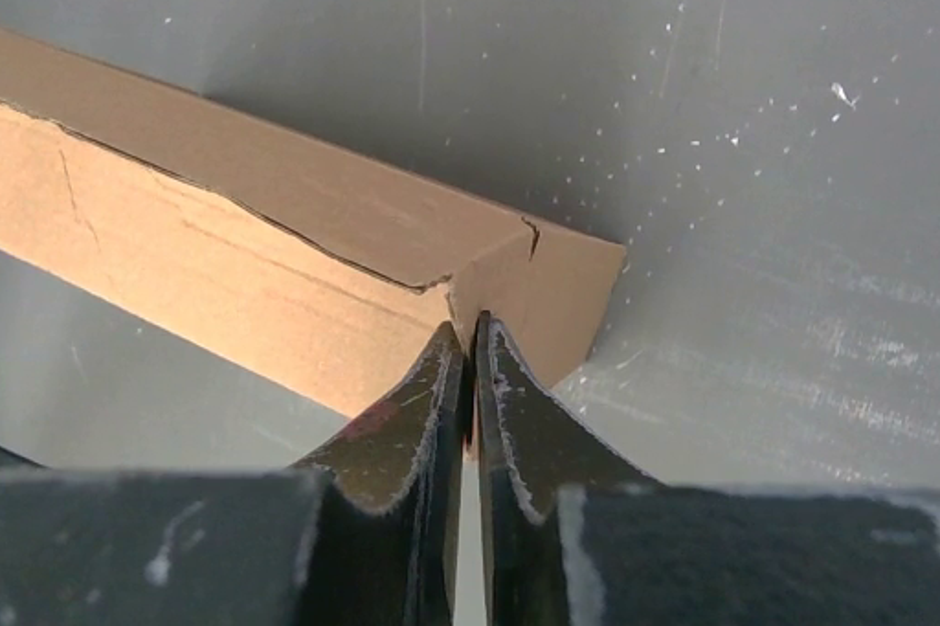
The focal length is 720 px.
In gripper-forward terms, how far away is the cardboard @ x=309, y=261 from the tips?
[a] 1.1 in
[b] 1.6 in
a
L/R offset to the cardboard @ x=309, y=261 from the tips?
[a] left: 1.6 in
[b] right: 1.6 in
a
